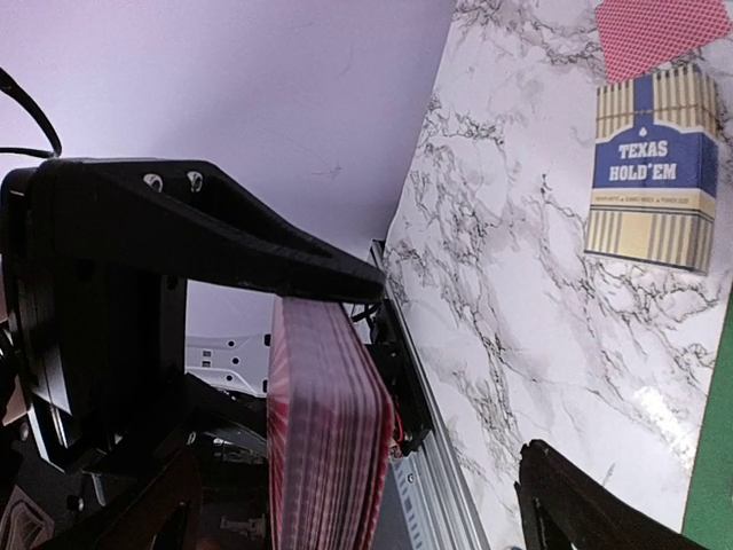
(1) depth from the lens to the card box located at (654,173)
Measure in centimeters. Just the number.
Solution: 13.5
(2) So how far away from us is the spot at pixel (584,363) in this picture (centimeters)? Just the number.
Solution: 19.0
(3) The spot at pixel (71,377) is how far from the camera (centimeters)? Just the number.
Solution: 8.4
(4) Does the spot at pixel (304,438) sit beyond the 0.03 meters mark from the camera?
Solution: Yes
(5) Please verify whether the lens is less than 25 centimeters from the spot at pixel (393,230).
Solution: No
